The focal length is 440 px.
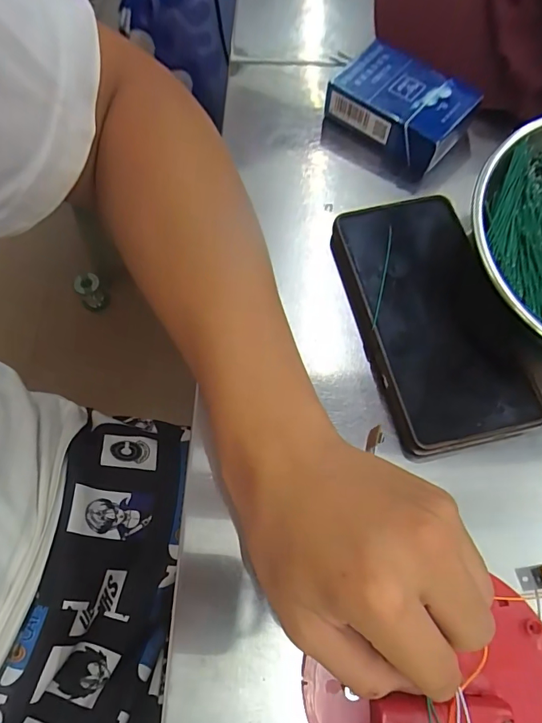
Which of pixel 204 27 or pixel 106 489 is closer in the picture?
pixel 106 489

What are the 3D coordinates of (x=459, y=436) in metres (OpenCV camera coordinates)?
(0.101, 0.045, 0.237)

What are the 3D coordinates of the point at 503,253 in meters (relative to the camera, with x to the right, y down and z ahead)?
(0.136, -0.057, 0.285)

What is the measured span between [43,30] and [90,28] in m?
0.025

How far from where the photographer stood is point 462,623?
0.489ft

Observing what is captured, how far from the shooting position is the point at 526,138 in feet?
1.038

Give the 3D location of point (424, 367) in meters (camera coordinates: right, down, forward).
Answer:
(0.087, 0.009, 0.260)

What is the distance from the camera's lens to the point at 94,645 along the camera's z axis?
0.299 meters

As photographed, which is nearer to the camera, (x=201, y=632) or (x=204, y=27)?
(x=201, y=632)

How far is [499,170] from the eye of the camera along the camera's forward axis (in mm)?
303

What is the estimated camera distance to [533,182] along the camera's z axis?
308 millimetres

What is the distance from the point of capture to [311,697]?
17.8 cm

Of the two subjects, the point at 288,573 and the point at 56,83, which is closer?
the point at 288,573

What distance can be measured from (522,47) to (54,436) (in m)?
0.444

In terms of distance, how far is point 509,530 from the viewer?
0.229m

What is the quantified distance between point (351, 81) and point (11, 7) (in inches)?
8.20

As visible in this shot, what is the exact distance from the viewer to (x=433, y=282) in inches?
11.41

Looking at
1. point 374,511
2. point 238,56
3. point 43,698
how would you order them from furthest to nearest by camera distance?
1. point 238,56
2. point 43,698
3. point 374,511

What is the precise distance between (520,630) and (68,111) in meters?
0.343

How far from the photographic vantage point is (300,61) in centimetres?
40.6

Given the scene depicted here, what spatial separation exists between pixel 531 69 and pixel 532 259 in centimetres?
15.2

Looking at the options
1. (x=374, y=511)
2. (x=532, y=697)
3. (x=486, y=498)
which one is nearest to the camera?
(x=374, y=511)

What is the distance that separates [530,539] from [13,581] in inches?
13.28
